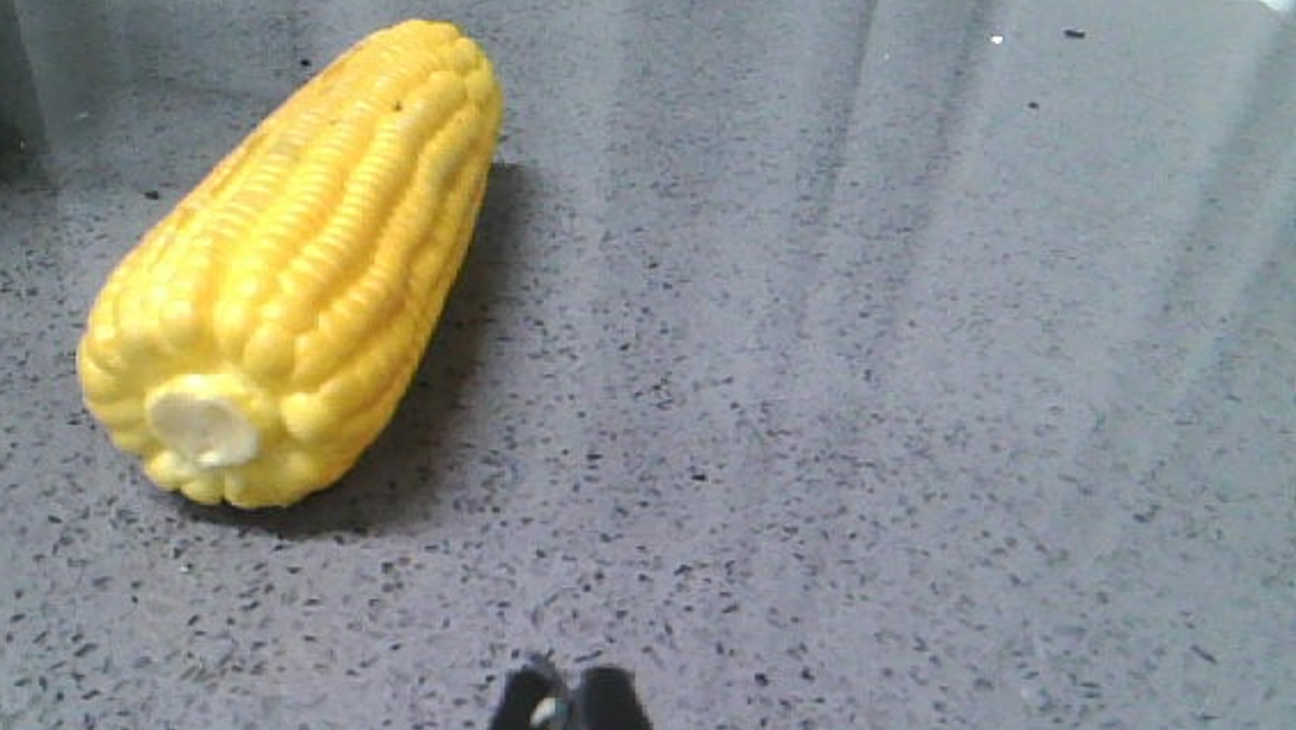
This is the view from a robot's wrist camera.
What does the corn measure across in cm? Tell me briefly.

It's about 5.0 cm across.

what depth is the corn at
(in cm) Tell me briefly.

Approximately 18.0 cm.

